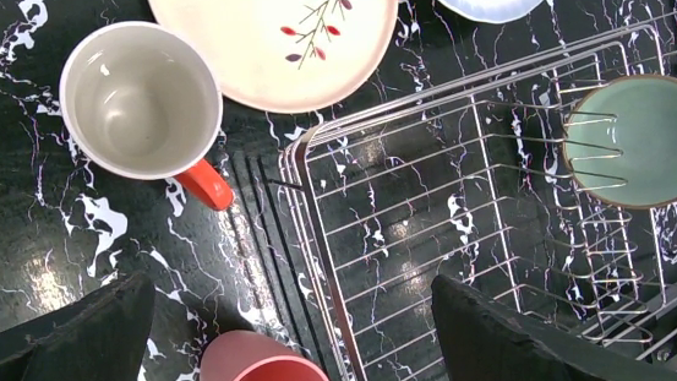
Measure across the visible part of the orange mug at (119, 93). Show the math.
Actual size ≈ 8.2 cm
Endpoints: (62, 74), (218, 127)
Apparent size = √((218 − 62)² + (127 − 74)²) = 165 px
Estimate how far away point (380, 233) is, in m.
0.428
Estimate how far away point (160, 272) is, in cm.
35.7
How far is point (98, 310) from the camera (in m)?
0.108
